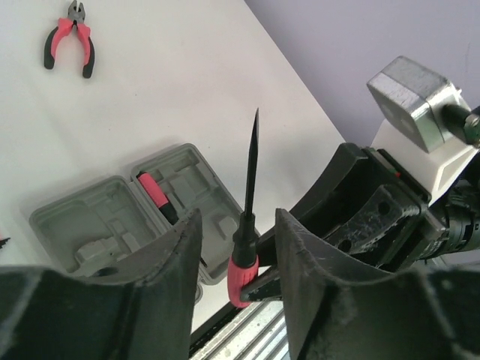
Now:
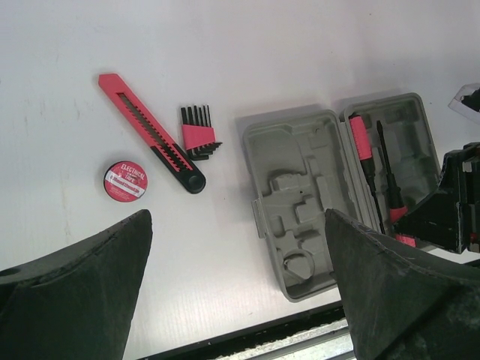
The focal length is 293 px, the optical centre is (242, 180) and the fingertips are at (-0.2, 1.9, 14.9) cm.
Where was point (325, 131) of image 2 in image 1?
[121, 194]
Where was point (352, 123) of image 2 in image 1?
[141, 180]
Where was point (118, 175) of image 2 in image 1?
out of view
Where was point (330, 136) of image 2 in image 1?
[126, 196]
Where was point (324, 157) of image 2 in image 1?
[127, 216]
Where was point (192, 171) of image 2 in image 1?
out of view
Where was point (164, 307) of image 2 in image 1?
out of view
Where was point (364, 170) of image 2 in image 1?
[165, 214]
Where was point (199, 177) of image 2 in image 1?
out of view
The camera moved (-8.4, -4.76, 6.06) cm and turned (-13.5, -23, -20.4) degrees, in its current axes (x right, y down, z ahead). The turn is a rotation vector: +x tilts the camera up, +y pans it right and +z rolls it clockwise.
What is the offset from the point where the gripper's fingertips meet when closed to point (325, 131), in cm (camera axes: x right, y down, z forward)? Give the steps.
In image 1: (121, 194)
Lens distortion: small
With the camera's turn undone = (121, 194) rotated by (13.5, 23, 20.4) degrees = (256, 105)
Parallax in x = 256 - 325 = -69 px
Pixels from centre = 256 - 242 = 14 px
Depth = (focal length · move right - pixels from centre · move ahead) / parallax = (293 · (-8.4) - 14 · 6.06) / (-69) = (-2461.2 - 84.84) / (-69) = -2546.04 / (-69) = 36.9 cm
Right of the camera ≈ 10.6 cm
Down from the camera ≈ -6.2 cm
Offset = (right, down, depth) - fingertips = (10.6, -6.2, 36.9) - (-0.2, 1.9, 14.9) = (10.8, -8.1, 22.0) cm
Would closing now pinch that exact spot? no
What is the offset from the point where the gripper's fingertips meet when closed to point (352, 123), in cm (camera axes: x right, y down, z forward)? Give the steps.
In image 1: (141, 180)
Lens distortion: small
With the camera's turn undone = (141, 180) rotated by (13.5, 23, 20.4) degrees = (278, 98)
Parallax in x = 278 - 352 = -74 px
Pixels from centre = 278 - 242 = 36 px
Depth = (focal length · move right - pixels from centre · move ahead) / parallax = (293 · (-8.4) - 36 · 6.06) / (-74) = (-2461.2 - 218.16) / (-74) = -2679.36 / (-74) = 36.2 cm
Right of the camera = (x - centre x) · depth / focal length = (352 - 242) · 36.2 / 293 = 13.6 cm
Down from the camera = (y - centre y) · depth / focal length = (123 - 180) · 36.2 / 293 = -7.0 cm
Offset = (right, down, depth) - fingertips = (13.6, -7.0, 36.2) - (-0.2, 1.9, 14.9) = (13.8, -8.9, 21.3) cm
Would closing now pinch that exact spot? no
